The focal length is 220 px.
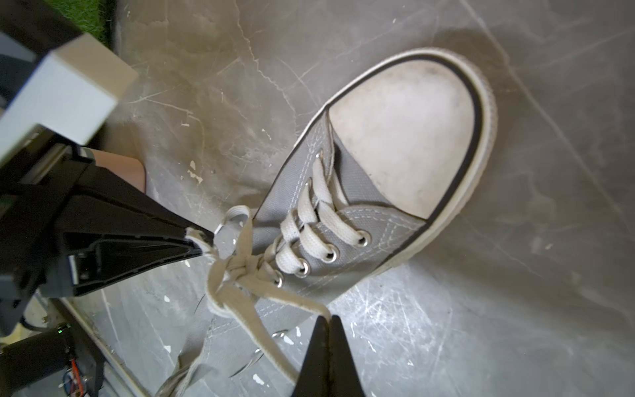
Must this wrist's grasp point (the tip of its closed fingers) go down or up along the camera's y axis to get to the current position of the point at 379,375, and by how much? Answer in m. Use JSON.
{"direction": "down", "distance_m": 0.058}

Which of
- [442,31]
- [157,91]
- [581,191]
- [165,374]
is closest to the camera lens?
[581,191]

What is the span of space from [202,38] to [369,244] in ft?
0.760

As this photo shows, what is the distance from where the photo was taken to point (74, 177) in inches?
5.08

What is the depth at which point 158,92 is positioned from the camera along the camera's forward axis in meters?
0.241

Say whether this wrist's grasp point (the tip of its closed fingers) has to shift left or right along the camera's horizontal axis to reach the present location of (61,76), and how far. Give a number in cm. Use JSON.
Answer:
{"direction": "left", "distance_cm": 9.2}

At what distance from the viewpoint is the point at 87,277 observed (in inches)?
5.38

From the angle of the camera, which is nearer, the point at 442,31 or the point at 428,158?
the point at 428,158

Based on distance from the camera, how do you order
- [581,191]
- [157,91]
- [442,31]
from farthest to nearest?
[157,91] > [442,31] > [581,191]

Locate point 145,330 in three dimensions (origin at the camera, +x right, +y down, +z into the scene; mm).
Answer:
(-225, 154, 279)

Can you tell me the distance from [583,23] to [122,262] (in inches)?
11.15

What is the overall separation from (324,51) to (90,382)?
20.42 inches

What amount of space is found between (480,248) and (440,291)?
0.031 meters

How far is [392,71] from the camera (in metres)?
0.098

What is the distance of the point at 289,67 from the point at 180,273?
0.224m

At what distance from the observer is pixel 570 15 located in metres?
0.100

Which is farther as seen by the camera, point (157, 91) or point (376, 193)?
point (157, 91)

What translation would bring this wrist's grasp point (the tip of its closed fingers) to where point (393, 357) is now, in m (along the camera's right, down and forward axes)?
(0.044, 0.044, 0.048)

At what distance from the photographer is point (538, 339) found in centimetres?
11.1

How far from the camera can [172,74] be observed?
0.229 m

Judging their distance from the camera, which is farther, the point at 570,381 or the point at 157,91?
the point at 157,91

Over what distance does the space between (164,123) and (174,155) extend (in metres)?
0.036

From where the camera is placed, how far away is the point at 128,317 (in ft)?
0.975

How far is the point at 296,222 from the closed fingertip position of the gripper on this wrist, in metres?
0.048

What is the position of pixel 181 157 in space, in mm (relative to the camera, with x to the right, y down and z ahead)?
(-147, -40, 229)

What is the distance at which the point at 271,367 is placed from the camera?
0.615 feet

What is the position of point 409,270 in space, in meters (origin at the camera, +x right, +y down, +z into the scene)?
(0.052, 0.041, 0.136)
